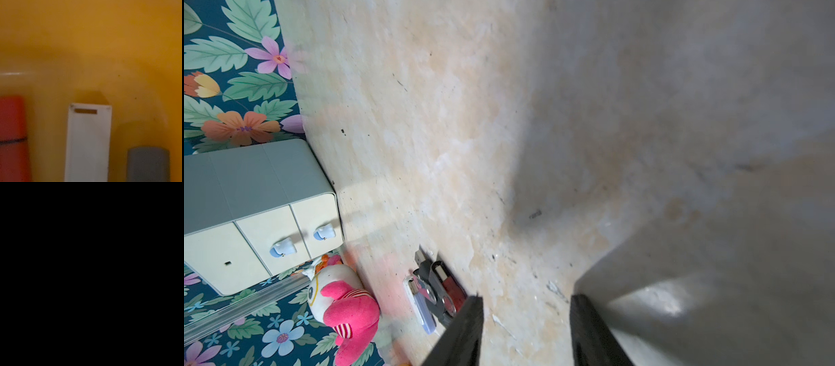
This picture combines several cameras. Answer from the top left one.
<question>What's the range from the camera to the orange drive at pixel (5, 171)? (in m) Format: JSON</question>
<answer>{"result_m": 0.102}</answer>
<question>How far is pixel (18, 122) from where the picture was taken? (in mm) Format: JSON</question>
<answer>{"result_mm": 101}</answer>
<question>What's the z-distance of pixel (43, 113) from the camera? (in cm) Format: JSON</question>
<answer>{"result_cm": 10.7}</answer>
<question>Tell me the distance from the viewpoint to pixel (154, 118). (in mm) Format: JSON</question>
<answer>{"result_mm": 102}</answer>
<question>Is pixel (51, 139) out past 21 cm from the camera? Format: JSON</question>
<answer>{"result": false}</answer>
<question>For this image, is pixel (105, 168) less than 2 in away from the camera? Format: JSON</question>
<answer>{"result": false}</answer>
